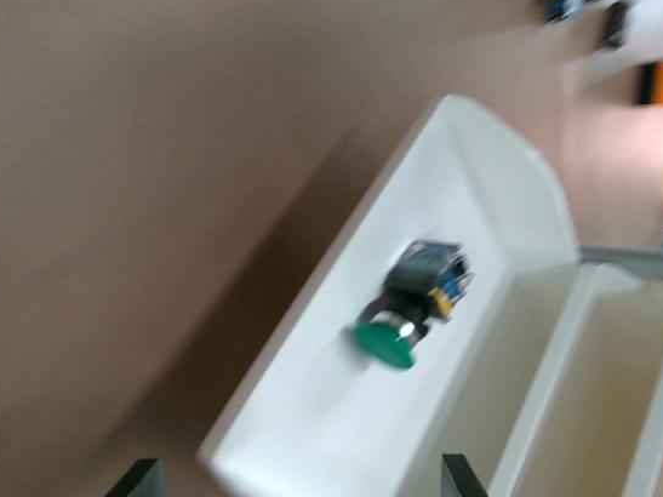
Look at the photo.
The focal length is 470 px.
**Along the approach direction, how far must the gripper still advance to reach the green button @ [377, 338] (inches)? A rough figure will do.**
Close to 4 in.

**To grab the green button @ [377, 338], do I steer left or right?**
Right!

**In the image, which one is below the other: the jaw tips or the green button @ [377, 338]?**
The jaw tips appear below the green button @ [377, 338] in the image.

